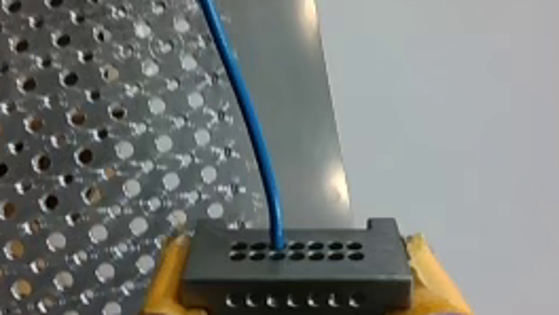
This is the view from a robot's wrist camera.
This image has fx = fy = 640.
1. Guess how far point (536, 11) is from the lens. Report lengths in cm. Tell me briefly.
The distance between the lens and point (536, 11) is 38.3 centimeters.
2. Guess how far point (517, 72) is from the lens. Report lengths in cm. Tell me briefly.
The distance between the lens and point (517, 72) is 38.3 centimeters.
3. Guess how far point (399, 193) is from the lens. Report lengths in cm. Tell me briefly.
The distance between the lens and point (399, 193) is 37.0 centimeters.
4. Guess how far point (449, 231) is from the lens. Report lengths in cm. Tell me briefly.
The distance between the lens and point (449, 231) is 37.6 centimeters.
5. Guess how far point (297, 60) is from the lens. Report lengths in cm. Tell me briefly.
The distance between the lens and point (297, 60) is 34.1 centimeters.
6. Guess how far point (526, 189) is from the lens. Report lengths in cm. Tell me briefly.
The distance between the lens and point (526, 189) is 38.5 centimeters.
